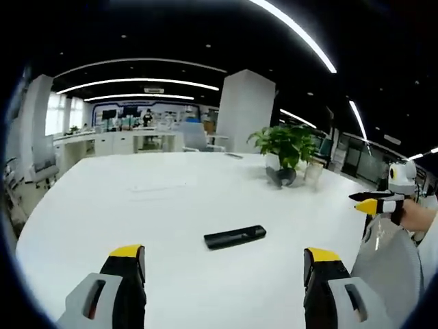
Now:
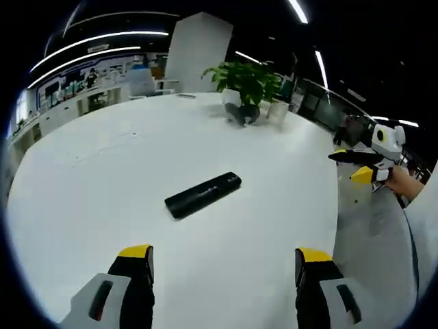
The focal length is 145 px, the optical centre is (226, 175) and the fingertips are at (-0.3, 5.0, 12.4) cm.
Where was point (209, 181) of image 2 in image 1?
[240, 229]
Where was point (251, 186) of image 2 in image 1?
[275, 237]
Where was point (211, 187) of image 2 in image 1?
[241, 233]
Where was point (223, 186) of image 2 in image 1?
[251, 234]
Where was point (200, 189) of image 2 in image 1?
[232, 233]
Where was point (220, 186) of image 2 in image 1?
[248, 233]
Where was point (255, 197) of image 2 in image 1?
[277, 246]
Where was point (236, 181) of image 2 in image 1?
[262, 232]
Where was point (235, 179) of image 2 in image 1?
[262, 231]
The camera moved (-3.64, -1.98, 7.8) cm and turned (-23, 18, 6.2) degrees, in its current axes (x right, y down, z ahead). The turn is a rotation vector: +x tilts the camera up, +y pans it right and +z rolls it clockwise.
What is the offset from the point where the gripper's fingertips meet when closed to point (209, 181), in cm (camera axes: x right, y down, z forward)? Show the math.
Match in image 1: (240, 229)
Lens distortion: too large to triangulate
Estimated depth ~ 27.3 cm
Right of the camera ~ -3.3 cm
Down from the camera ~ 1.0 cm
From the fingertips = (right, down, depth) - fingertips = (-3.3, 1.0, 27.3) - (-0.3, 5.0, 12.4) = (-3.0, -4.0, 14.9) cm
Would the fingertips close on that exact spot? no
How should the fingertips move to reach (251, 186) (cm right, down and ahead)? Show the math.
Match in image 1: (275, 237)
Lens distortion: too large to triangulate
Estimated depth ~ 30.5 cm
Right of the camera = (x - centre x) * depth / focal length = (251 - 226) * 30.5 / 145 = 5.3 cm
Down from the camera = (y - centre y) * depth / focal length = (186 - 175) * 30.5 / 145 = 2.3 cm
From the fingertips = (right, down, depth) - fingertips = (5.3, 2.3, 30.5) - (-0.3, 5.0, 12.4) = (5.6, -2.7, 18.1) cm
Would the fingertips close on that exact spot? no
